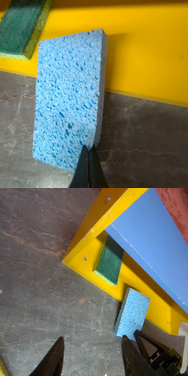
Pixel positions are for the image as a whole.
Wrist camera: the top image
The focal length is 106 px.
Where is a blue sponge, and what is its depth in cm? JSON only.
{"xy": [68, 97], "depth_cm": 9.7}
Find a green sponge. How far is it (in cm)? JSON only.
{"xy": [16, 37], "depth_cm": 14.9}
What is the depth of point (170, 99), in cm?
9.9
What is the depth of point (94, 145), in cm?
9.1
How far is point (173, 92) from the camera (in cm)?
10.0
